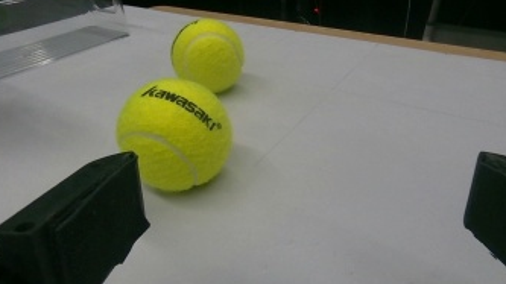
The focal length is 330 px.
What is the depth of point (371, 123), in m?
0.267
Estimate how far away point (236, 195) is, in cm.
20.4
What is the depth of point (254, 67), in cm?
36.4
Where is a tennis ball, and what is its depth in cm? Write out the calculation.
Position in the image: (175, 126)
Edges: (143, 85), (207, 179)
Size in pixels = √((207 − 143)² + (179 − 85)²) = 114 px
Physical size ≈ 6.3 cm
Distance = focal length × physical size / size in pixels = 330 × 6.3 / 114 = 18.2 cm
